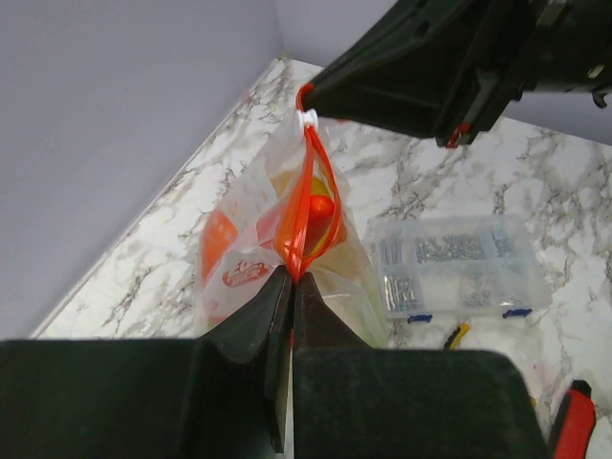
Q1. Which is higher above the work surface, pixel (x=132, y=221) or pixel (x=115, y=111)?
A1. pixel (x=115, y=111)

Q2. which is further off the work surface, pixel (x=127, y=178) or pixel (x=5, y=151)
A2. pixel (x=5, y=151)

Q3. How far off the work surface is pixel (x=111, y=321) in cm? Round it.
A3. 0

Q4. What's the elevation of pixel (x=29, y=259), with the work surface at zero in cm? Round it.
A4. 9

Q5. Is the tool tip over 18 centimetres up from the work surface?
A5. yes

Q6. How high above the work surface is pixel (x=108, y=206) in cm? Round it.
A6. 5

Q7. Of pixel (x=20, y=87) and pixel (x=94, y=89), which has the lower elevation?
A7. pixel (x=94, y=89)

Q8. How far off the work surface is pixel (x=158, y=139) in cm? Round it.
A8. 7

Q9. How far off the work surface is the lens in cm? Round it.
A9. 49

